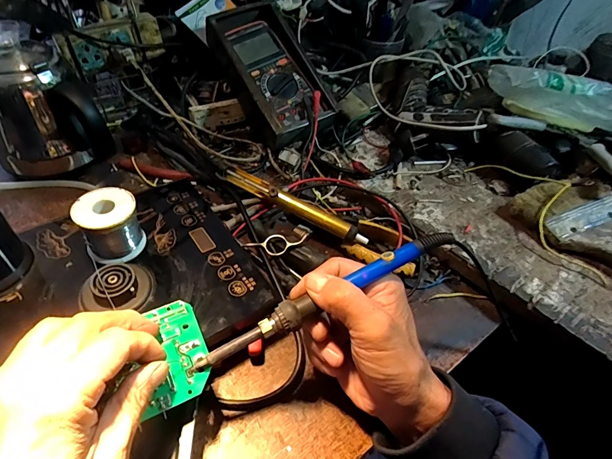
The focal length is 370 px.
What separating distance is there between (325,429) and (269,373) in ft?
0.208

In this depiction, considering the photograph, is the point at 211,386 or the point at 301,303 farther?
the point at 211,386

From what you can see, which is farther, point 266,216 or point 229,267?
point 266,216

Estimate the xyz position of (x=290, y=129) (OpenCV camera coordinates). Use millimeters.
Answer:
(-22, -133, 496)

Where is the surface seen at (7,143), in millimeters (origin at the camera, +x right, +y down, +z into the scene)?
(-370, -107, 428)

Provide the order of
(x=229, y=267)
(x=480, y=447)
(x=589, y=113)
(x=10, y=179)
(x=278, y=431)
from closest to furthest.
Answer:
(x=480, y=447), (x=278, y=431), (x=229, y=267), (x=10, y=179), (x=589, y=113)

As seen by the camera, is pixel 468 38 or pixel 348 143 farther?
pixel 468 38

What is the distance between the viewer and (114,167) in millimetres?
493

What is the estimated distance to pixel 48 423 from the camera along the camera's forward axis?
0.531 feet

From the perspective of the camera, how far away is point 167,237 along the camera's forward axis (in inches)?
14.09

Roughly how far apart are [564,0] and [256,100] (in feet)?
2.423

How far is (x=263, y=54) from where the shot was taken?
0.530 m

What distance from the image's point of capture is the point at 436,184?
49.5cm

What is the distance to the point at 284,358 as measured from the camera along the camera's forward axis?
0.333 metres

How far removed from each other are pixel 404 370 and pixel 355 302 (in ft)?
0.184

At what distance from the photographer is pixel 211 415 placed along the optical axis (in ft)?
0.971

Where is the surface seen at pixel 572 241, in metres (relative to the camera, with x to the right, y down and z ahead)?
(0.283, 0.012, 0.422)

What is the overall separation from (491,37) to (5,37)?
32.49 inches

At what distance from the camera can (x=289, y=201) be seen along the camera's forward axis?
0.421 metres

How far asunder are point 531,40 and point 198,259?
36.31 inches

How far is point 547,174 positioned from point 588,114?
0.130m

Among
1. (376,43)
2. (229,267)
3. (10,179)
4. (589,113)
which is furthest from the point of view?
(376,43)

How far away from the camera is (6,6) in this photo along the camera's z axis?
387 mm
